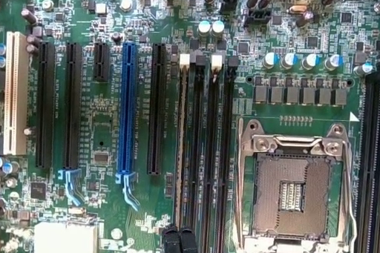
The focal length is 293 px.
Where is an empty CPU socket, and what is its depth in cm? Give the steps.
Pixel: (289, 191)
Opposite edges: (289, 237), (293, 155)
Span in pixels = sqrt((293 - 289)^2 + (237 - 155)^2) = 82 px
Physical span: about 5.6 cm
Depth = focal length * physical span / span in pixels = 293 * 5.6 / 82 = 20.0 cm
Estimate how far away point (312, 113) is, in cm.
19.7
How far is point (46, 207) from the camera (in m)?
0.218
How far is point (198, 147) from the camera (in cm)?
20.3
